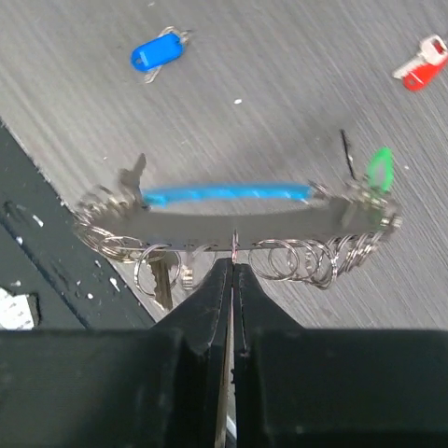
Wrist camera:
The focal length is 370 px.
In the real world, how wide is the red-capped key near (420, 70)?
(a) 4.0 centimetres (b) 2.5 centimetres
(b) 2.5 centimetres
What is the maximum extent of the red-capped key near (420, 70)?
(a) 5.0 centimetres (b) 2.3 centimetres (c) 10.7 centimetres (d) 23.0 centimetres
(a) 5.0 centimetres
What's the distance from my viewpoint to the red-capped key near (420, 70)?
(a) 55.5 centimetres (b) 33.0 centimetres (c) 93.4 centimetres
(b) 33.0 centimetres
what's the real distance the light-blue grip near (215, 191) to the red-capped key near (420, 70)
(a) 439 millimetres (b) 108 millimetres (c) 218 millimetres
(c) 218 millimetres
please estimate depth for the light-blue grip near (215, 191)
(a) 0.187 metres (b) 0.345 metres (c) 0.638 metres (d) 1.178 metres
(b) 0.345 metres
